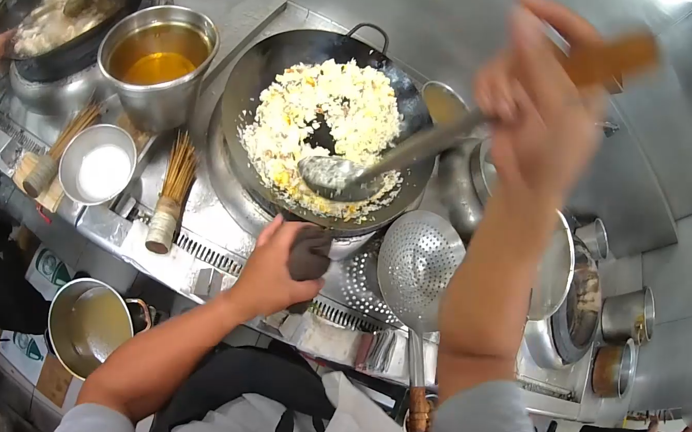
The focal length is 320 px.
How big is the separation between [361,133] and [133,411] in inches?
26.39

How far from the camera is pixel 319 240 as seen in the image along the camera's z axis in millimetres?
382

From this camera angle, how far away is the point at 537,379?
2.924ft

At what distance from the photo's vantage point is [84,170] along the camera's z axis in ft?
1.556

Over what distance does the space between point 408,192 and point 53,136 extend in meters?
0.884

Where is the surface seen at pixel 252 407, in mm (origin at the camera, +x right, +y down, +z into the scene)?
(-93, 195, 271)

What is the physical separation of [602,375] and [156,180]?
181.4 cm

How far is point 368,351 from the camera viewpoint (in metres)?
0.606

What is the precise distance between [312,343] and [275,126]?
44.6 centimetres

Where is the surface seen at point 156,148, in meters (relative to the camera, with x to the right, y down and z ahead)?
(-0.443, -0.166, 0.644)

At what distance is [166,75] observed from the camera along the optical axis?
21.59 inches

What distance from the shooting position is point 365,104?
0.714m

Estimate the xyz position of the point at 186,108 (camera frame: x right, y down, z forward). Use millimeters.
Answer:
(-352, -247, 620)

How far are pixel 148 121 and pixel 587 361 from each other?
179.0 centimetres

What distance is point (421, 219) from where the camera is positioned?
75.1 cm

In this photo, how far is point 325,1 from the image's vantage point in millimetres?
940

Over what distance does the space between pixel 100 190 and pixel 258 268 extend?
418mm

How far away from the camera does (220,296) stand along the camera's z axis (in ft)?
1.196
